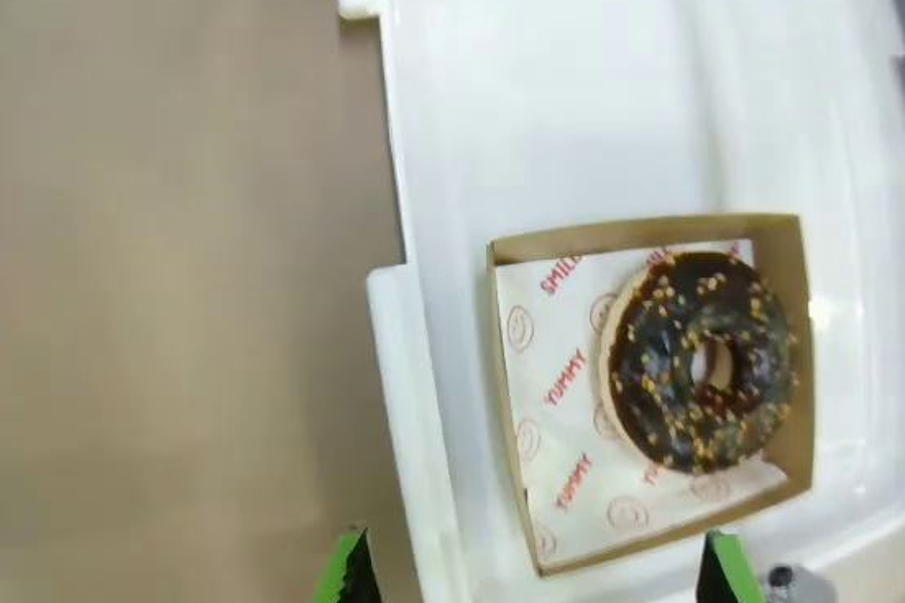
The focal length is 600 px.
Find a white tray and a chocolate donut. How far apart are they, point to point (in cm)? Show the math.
White tray: pixel (559, 99), depth ≈ 23.2 cm
Chocolate donut: pixel (693, 303), depth ≈ 23.0 cm
Gap across the image ≈ 10.3 cm
Depth gap = 23.2 − 23.0 = 0.2 cm
Total distance = √(gap across the image² + depth gap²) = √(10.3² + 0.2²) = 10.3 cm
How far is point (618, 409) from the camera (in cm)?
23.1
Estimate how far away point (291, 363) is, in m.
0.222
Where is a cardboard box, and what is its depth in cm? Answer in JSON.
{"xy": [774, 234], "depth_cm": 23.9}
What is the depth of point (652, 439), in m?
0.233
